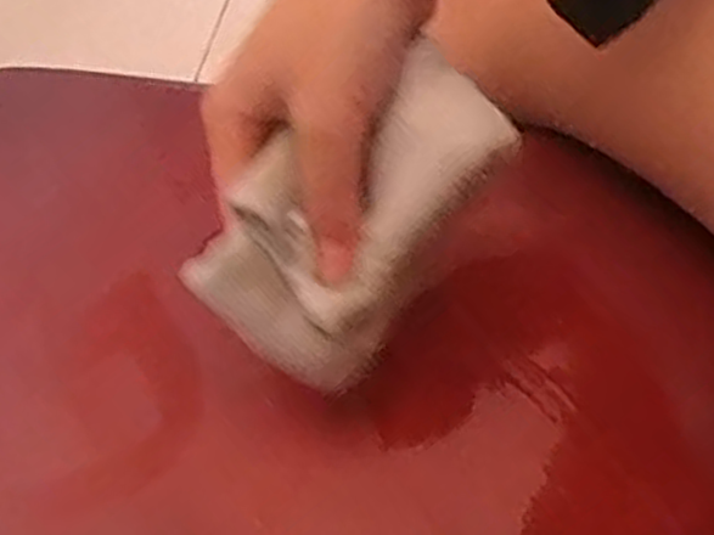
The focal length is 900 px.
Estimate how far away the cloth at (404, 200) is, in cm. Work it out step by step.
Edges: (444, 59), (250, 348)
Real span ≈ 11.8 cm
Apparent span = √((444 - 250)² + (348 - 59)²) = 348 px
Distance from the camera = focal length · real span / apparent span = 900 · 11.8 / 348 = 30.5 cm
